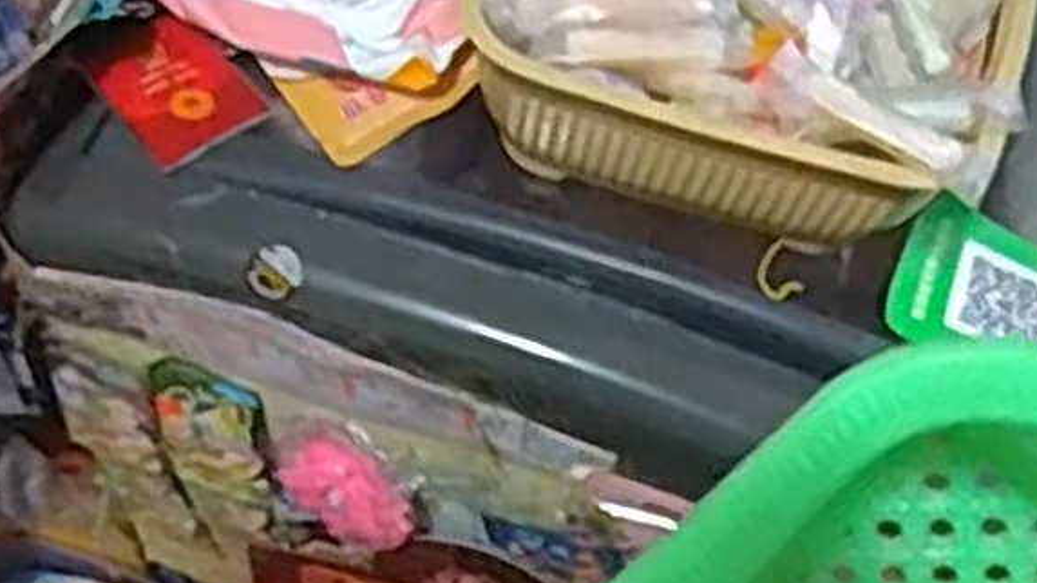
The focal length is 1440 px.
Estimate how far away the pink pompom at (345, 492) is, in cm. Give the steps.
Edges: (293, 445), (403, 543)
True span ≈ 7.5 cm
Span in pixels = sqrt((403 - 293)^2 + (543 - 445)^2) = 147 px
Depth = focal length * true span / span in pixels = 1440 * 7.5 / 147 = 73.5 cm
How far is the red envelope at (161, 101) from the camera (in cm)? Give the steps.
Edges: (116, 22), (217, 144)
True span ≈ 7.9 cm
Span in pixels = sqrt((217 - 116)^2 + (144 - 22)^2) = 158 px
Depth = focal length * true span / span in pixels = 1440 * 7.9 / 158 = 72.0 cm
